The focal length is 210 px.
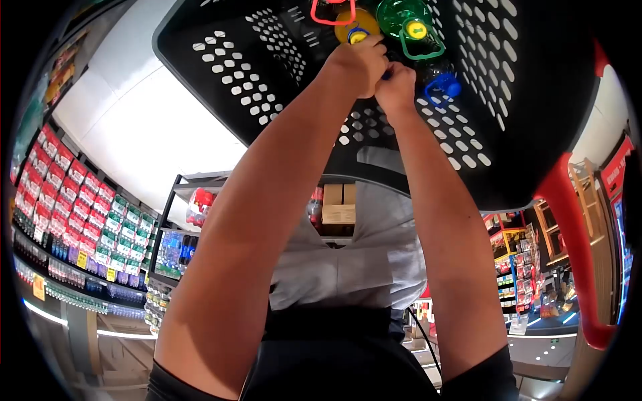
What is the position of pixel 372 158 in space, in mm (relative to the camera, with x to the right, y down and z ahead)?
(112, -107, 481)

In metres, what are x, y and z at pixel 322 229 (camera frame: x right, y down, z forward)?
(-0.020, 0.140, 1.087)

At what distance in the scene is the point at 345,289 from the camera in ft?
1.106

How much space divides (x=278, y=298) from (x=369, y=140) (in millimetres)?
355

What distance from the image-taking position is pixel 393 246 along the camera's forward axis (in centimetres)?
34.8

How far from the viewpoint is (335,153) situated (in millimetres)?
388

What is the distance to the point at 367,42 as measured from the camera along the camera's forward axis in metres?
0.228

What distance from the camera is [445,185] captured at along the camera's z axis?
19.6 cm

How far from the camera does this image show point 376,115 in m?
0.379

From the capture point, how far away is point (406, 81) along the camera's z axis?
25.9cm

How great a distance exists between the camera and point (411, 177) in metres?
0.243

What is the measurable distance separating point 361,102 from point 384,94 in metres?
0.171

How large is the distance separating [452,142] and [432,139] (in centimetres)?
9.9

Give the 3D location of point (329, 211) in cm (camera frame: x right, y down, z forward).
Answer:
(1.9, 4.4, 101.7)

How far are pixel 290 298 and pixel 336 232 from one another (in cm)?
74.8

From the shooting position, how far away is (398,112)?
259 millimetres

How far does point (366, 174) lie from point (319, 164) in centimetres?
21.2
